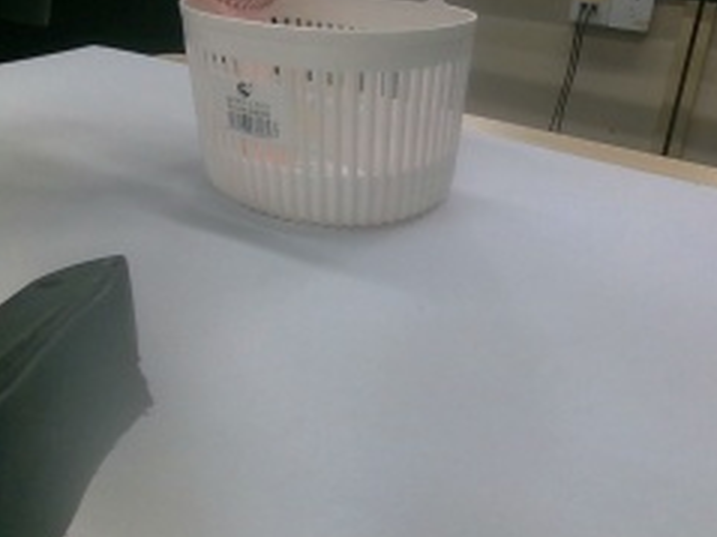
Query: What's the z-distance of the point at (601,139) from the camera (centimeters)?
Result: The depth is 150.2 cm.
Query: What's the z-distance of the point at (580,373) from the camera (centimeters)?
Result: 24.0 cm, roughly.
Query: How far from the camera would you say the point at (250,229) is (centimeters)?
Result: About 33.6 cm from the camera.
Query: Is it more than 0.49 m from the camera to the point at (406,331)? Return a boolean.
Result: false
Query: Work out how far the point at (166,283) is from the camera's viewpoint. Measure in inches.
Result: I'd say 11.4 in.
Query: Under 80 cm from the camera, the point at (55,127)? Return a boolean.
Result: true
